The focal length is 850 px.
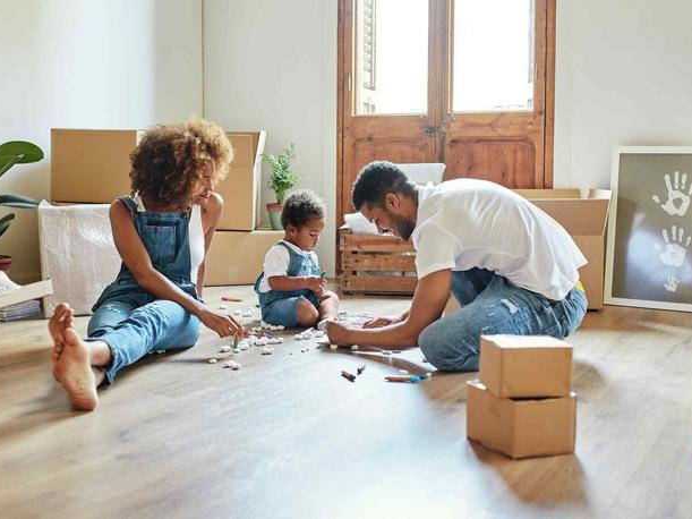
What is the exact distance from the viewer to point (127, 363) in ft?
8.08

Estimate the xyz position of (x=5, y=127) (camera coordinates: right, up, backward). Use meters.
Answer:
(-1.70, 0.66, -4.16)

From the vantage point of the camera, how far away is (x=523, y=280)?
9.03 feet

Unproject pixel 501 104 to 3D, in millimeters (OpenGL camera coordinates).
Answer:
(940, 939, -5221)

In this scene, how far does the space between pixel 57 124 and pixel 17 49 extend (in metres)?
0.45

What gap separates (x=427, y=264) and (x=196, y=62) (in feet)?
12.4

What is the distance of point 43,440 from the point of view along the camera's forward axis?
6.35 feet

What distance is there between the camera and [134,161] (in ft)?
9.59

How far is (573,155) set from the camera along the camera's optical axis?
496cm

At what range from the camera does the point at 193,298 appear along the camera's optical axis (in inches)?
115

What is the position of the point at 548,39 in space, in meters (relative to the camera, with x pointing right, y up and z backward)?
(1.17, 1.28, -5.00)

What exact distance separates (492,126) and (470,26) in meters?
0.64

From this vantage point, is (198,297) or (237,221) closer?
(198,297)

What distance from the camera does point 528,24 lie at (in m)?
5.13

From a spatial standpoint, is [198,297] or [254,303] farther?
[254,303]

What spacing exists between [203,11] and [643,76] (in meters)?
2.98

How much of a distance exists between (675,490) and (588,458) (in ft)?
0.73

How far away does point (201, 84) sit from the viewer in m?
5.91

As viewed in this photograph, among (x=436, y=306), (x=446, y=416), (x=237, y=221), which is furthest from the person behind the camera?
(x=237, y=221)

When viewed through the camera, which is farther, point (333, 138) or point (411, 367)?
point (333, 138)

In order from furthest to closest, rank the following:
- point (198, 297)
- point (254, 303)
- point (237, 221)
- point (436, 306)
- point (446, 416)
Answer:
point (237, 221)
point (254, 303)
point (198, 297)
point (436, 306)
point (446, 416)

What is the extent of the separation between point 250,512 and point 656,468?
2.83 ft

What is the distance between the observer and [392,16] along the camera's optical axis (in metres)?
5.50
